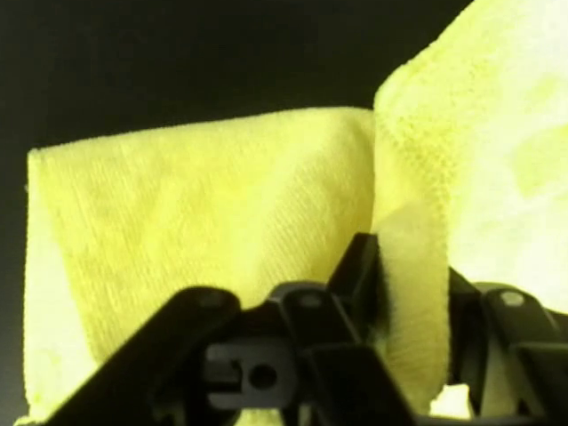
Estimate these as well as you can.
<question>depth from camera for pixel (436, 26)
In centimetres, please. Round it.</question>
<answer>Approximately 27 centimetres.</answer>
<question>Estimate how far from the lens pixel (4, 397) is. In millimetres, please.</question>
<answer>Approximately 269 millimetres.</answer>
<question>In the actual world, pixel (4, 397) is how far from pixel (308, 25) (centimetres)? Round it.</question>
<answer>Approximately 20 centimetres.</answer>
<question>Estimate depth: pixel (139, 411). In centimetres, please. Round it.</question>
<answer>Approximately 10 centimetres.</answer>
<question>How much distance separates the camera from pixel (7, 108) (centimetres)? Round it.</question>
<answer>Approximately 24 centimetres.</answer>
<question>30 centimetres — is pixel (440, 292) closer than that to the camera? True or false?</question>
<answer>True.</answer>
